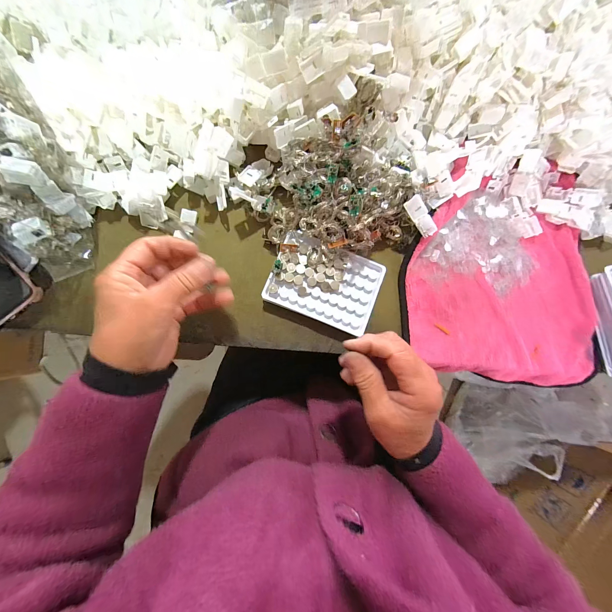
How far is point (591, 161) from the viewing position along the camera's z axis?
1.087ft

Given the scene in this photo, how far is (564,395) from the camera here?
1117 mm

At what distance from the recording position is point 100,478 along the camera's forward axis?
21.6cm

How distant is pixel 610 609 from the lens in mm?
688

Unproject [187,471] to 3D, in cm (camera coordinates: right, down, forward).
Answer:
(-16.0, 22.4, 35.5)

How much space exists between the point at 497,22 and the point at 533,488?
1202 millimetres

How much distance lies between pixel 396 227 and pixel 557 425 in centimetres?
100.7

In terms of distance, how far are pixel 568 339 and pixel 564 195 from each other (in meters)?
0.195

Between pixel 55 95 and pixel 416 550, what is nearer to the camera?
pixel 416 550

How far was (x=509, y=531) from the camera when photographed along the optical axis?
0.250 m

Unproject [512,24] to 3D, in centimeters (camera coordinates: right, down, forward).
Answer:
(22.1, -30.0, 28.0)

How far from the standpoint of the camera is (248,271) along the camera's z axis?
32.9 centimetres

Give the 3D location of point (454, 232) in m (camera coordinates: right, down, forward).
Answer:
(0.198, -0.097, 0.349)

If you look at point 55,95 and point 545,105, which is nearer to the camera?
point 55,95

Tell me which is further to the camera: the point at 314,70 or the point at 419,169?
the point at 419,169

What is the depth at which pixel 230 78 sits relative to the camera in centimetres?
27.4

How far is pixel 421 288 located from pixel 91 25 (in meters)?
0.499

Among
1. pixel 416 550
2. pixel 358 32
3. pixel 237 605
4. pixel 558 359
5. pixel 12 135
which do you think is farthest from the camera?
pixel 558 359

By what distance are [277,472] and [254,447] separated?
0.298 ft

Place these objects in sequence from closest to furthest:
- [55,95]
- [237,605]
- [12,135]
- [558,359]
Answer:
[237,605] < [12,135] < [55,95] < [558,359]

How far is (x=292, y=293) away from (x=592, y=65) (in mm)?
405

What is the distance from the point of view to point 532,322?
13.84 inches

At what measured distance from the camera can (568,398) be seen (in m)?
1.110
